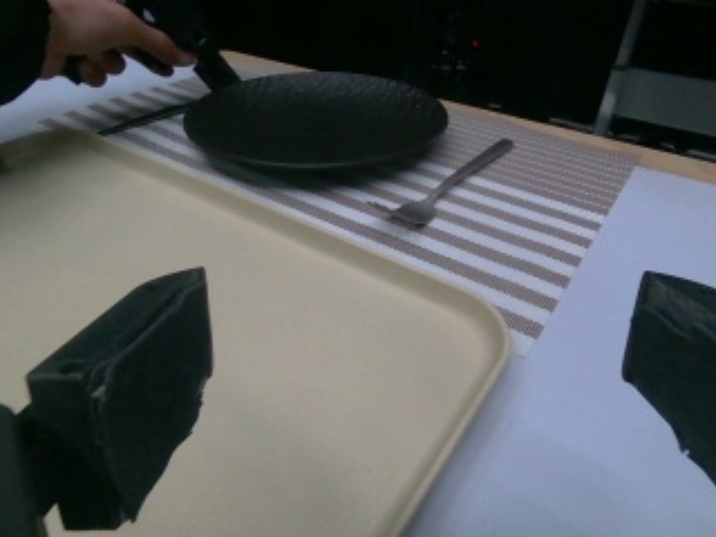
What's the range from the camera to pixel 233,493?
Looks like 16.4cm.
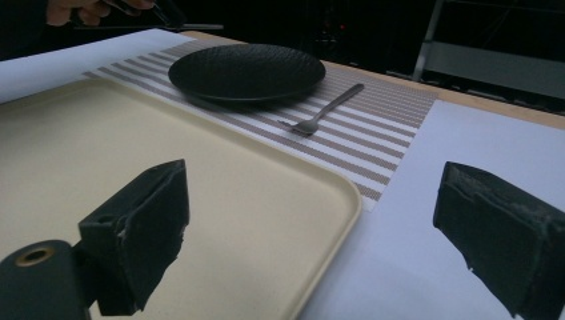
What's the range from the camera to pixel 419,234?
Looks like 20.5cm.
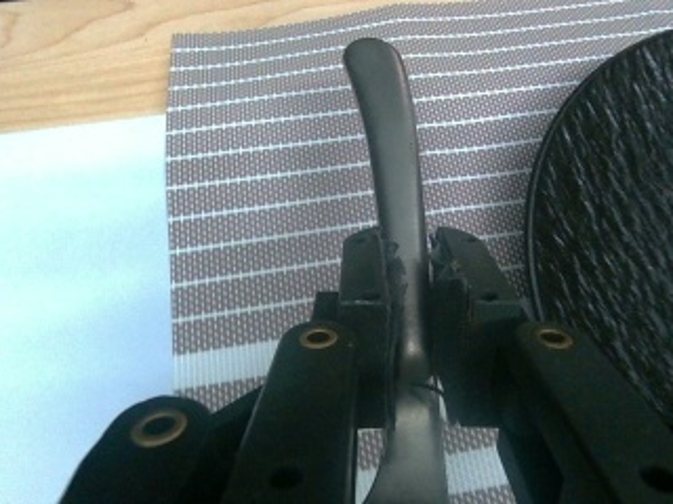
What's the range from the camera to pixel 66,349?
Looks like 15.9cm.
